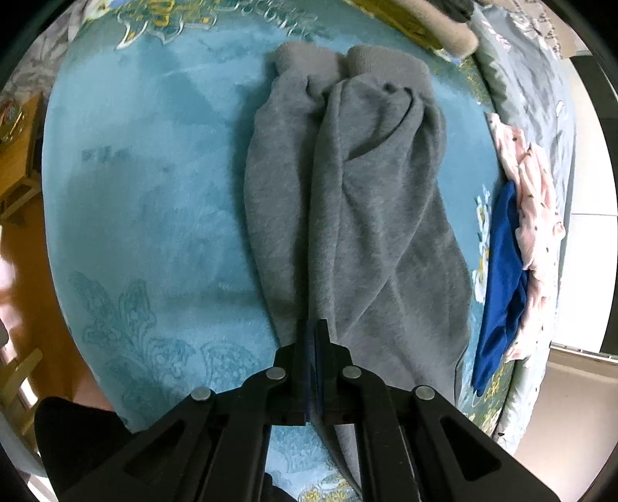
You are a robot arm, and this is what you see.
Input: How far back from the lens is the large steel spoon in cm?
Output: I can't spot any large steel spoon.
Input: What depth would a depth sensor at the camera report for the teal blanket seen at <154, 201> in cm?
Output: I'd estimate 12.1 cm.
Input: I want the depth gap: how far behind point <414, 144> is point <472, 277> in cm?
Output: 11.3 cm, approximately.
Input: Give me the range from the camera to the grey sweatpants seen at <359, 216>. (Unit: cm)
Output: The depth is 15.0 cm.
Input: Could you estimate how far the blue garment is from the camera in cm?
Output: The blue garment sits about 29.8 cm away.
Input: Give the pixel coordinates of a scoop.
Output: This image doesn't seem to have a scoop in it.
